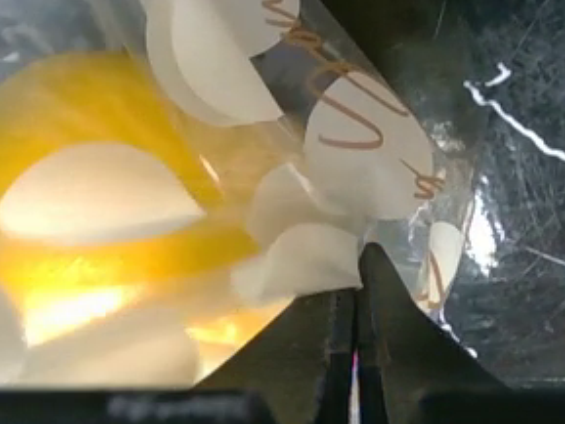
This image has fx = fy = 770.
Prompt: What depth does the camera see the spot at pixel 348,290 at?
a: 11.9 cm
b: 2.9 cm
c: 5.8 cm
d: 1.4 cm
Response: a

Prompt: What's the z-distance of the spot at pixel 454,301 from the camera?
a: 22.1 cm
b: 31.6 cm
Response: a

Prompt: How far does the spot at pixel 233,266 lie from the point of view of this shot?
a: 13.8 cm
b: 9.7 cm
c: 6.8 cm
d: 4.7 cm
Response: a

Prompt: Work out how far the spot at pixel 188,340 is from the camera's viewpoint.
a: 14.0 cm
b: 9.5 cm
c: 6.5 cm
Response: a

Prompt: Tell me whether the spot at pixel 233,383 is closer to the camera than the spot at pixel 63,86.
a: Yes
b: No
Response: a

Prompt: Work out how far the spot at pixel 348,290 is from the spot at pixel 233,266.
Response: 2.7 cm

Prompt: How far apart, point to point, are the spot at pixel 63,86 and the spot at pixel 188,340?
a: 5.1 cm
b: 2.3 cm
c: 11.1 cm
d: 24.4 cm
Response: a

Prompt: how far the spot at pixel 526,256 from the spot at pixel 233,383
a: 13.3 cm
b: 7.6 cm
Response: a

